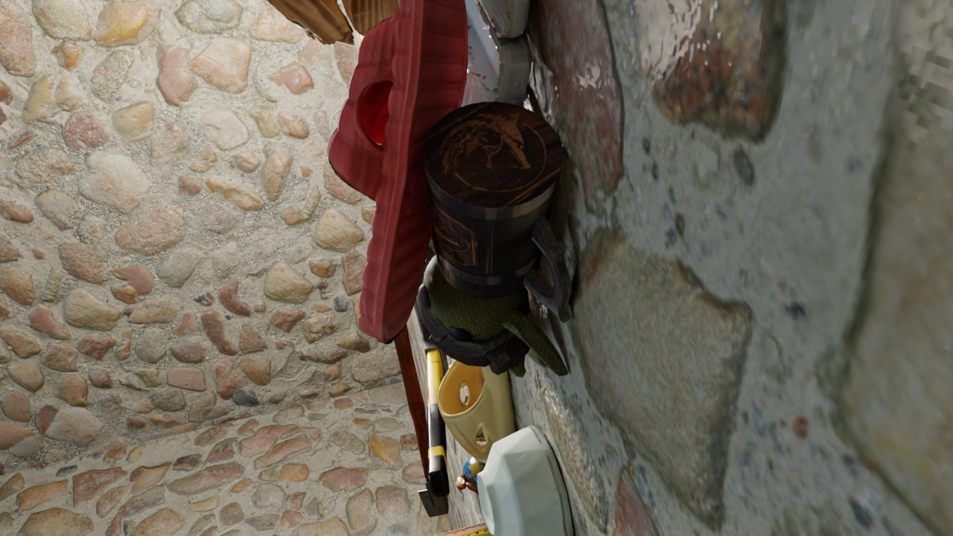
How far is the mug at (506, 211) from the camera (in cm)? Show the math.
Edge pixels: (489, 102), (500, 297)
Physical size ≈ 12.3 cm
Apparent size = √((500 - 489)² + (297 - 102)²) = 195 px
Focal length ≈ 680 px
Depth = focal length · physical size / apparent size = 680 · 12.3 / 195 = 42.9 cm
